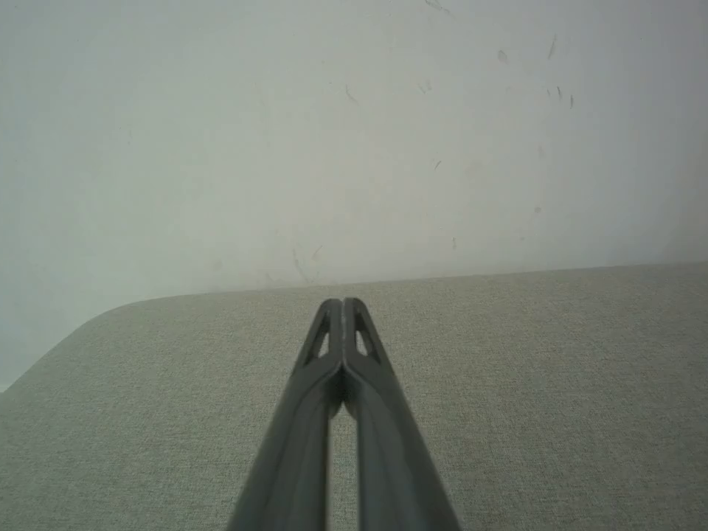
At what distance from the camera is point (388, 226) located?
55.6 centimetres

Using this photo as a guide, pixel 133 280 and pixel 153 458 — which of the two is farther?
pixel 133 280

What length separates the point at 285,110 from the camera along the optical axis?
47.3 cm

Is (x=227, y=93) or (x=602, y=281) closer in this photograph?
(x=602, y=281)

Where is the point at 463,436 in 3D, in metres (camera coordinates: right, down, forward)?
(0.075, 0.117, 0.248)

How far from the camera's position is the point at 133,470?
26.4 cm

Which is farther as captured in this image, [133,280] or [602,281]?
[133,280]

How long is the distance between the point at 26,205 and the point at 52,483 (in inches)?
18.68

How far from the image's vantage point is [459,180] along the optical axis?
51.7 centimetres

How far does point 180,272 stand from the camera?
0.602m

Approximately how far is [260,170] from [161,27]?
0.676 feet

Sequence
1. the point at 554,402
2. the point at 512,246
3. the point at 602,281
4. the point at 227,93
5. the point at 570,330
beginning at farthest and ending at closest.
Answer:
the point at 512,246, the point at 227,93, the point at 602,281, the point at 570,330, the point at 554,402

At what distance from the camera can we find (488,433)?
0.248 m

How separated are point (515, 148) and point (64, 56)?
0.605 m

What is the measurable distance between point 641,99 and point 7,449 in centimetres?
78.3

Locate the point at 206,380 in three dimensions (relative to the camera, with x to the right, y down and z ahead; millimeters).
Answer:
(-134, 105, 333)

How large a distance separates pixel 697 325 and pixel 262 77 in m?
0.531

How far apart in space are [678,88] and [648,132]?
0.061 meters

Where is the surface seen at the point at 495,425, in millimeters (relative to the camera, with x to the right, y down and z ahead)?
(98, 111, 251)

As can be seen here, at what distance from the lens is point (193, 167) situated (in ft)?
1.683

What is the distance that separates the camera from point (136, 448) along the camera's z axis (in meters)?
0.281

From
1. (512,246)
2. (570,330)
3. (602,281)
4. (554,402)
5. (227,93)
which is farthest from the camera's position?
(512,246)

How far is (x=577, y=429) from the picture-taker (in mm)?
240
